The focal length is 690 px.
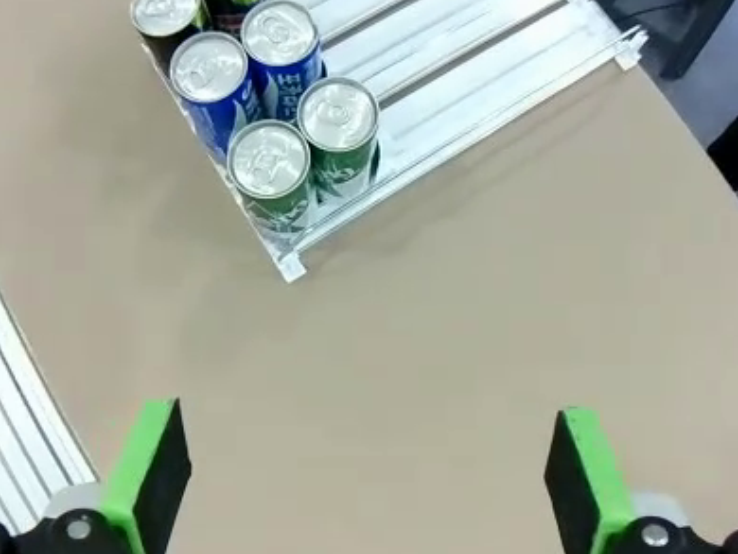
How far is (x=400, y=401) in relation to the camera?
1.740 feet

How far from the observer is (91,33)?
0.57 meters

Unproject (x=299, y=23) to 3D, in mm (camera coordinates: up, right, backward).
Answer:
(168, -46, -430)

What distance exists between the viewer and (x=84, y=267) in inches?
21.33

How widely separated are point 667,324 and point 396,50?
1.094 feet

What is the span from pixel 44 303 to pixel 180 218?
0.14 meters

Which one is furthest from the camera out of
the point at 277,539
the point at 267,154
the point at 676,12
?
the point at 676,12

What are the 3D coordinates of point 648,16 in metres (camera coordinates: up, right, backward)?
(0.655, 0.717, -1.549)

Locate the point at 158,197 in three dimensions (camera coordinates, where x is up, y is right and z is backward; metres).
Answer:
(0.066, -0.177, -0.552)

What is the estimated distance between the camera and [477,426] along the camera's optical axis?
528mm

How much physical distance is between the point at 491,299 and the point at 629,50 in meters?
0.27

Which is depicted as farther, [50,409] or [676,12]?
[676,12]

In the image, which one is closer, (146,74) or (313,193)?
(313,193)

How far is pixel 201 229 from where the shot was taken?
54.9 cm

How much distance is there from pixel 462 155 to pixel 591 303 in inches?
6.44

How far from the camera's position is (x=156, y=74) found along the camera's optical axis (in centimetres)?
57.0

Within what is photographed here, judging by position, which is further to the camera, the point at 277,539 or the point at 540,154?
the point at 540,154

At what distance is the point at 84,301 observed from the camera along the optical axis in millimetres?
538

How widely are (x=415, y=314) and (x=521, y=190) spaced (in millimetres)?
138

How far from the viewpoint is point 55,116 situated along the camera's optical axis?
0.56m

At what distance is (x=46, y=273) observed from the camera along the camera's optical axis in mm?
540

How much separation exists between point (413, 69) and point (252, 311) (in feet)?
0.81

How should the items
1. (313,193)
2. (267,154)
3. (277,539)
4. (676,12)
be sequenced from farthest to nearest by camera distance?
(676,12)
(277,539)
(313,193)
(267,154)
